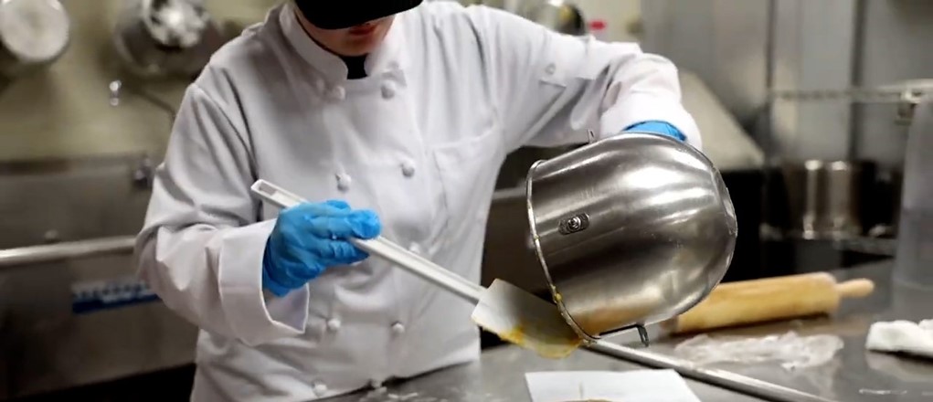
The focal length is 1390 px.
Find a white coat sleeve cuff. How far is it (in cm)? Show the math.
Pixel: (250, 292)
Endpoints: (231, 230), (275, 339)
Apparent size = √((275 − 231)² + (339 − 230)²) = 118 px
Physical size ≈ 11.9 cm
Depth = focal length × physical size ÷ apparent size = 1390 × 11.9 ÷ 118 = 140.2 cm
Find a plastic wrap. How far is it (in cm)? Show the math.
Pixel: (762, 350)
Endpoints: (674, 350), (841, 348)
Apparent size = √((841 − 674)² + (350 − 348)²) = 167 px
Physical size ≈ 20.3 cm
Depth = focal length × physical size ÷ apparent size = 1390 × 20.3 ÷ 167 = 169.0 cm
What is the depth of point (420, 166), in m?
1.611
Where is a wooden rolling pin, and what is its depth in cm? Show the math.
Pixel: (768, 302)
Endpoints: (662, 324), (873, 283)
Apparent size = √((873 − 662)² + (324 − 283)²) = 215 px
Physical size ≈ 28.2 cm
Depth = focal length × physical size ÷ apparent size = 1390 × 28.2 ÷ 215 = 182.3 cm
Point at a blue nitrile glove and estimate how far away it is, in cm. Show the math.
Pixel: (313, 242)
Endpoints: (262, 272), (371, 211)
Apparent size = √((371 − 262)² + (272 − 211)²) = 125 px
Physical size ≈ 12.4 cm
Depth = focal length × physical size ÷ apparent size = 1390 × 12.4 ÷ 125 = 137.9 cm
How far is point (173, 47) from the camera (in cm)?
207.4
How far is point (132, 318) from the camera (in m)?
2.062
